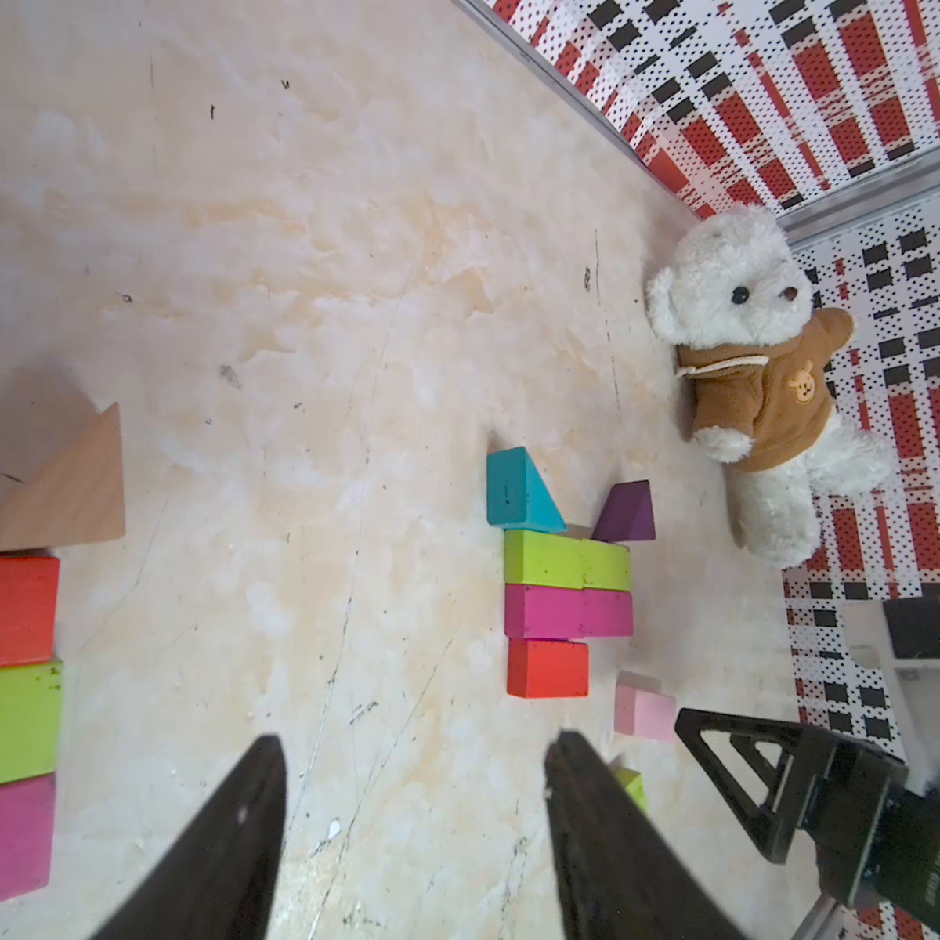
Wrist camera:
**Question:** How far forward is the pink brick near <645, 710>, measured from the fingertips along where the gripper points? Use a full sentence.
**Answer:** Along the tool axis, the pink brick near <645, 710> sits beyond the tool tip by 19.3 centimetres.

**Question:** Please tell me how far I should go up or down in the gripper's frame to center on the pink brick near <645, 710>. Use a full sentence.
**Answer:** For the arm to point straight at the pink brick near <645, 710>, its up/down shift in the gripper's own frame is 22.0 centimetres down.

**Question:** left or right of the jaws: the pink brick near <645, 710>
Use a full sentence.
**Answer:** The pink brick near <645, 710> is positioned to the gripper's right.

